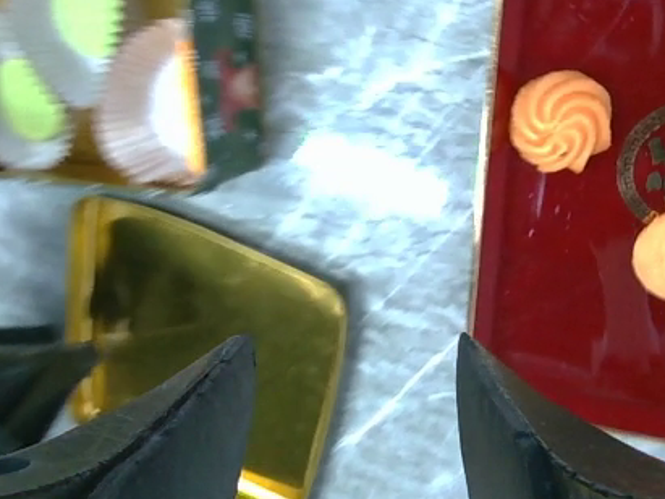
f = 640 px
[request] Which image direction, right or left, takes a centred tool away from the swirl cookie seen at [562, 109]?
[reply] Left.
[request] If this photo were printed on thin paper and viewed from the front, which side would the swirl cookie be on, right or left?
[reply] Right.
